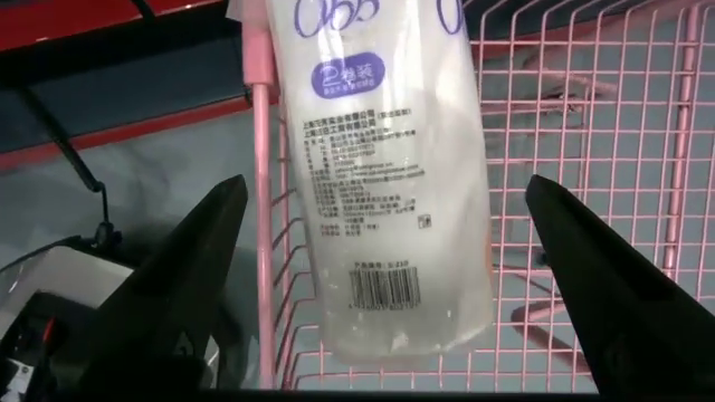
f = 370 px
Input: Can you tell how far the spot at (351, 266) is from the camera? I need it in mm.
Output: around 151 millimetres
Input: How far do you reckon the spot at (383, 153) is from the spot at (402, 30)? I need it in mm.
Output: around 46 millimetres
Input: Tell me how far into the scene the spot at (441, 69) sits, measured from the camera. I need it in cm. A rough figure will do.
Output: around 14 centimetres
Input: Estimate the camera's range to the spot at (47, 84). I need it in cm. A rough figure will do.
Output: around 73 centimetres
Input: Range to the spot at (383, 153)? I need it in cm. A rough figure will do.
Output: around 14 centimetres
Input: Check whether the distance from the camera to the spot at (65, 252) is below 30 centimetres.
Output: no
